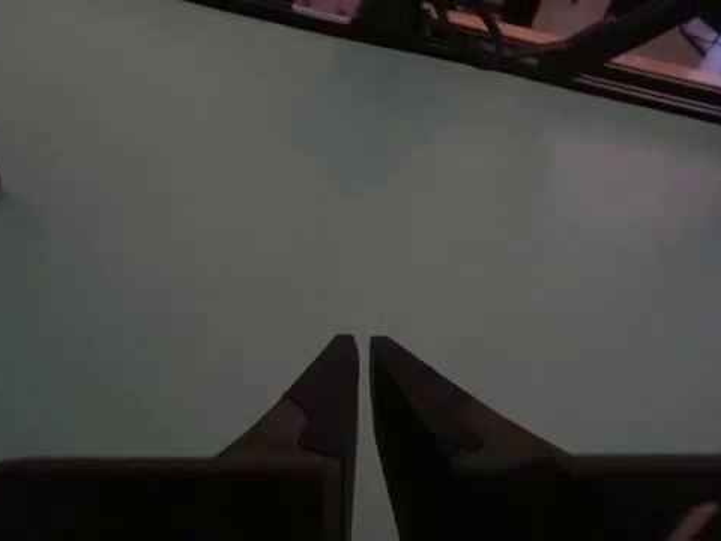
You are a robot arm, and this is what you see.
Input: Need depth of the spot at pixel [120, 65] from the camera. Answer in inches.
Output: 13.3 inches
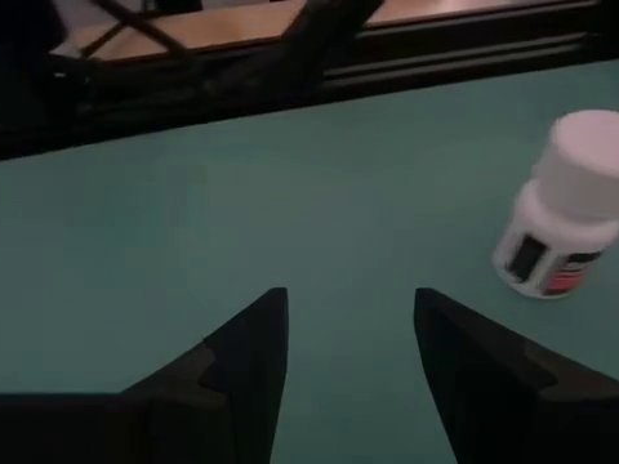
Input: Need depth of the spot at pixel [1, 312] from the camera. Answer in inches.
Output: 6.8 inches
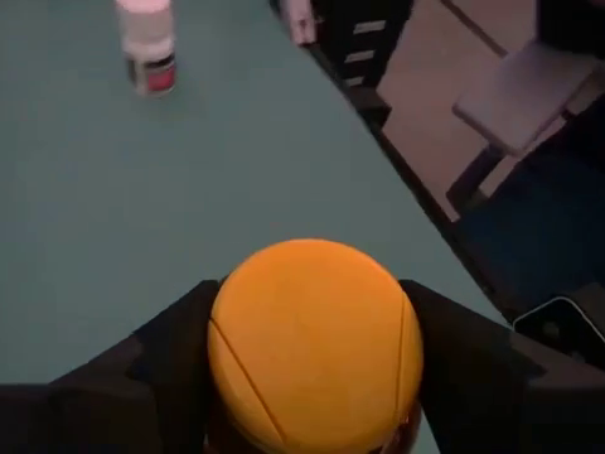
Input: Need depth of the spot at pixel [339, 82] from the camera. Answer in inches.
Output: 14.2 inches
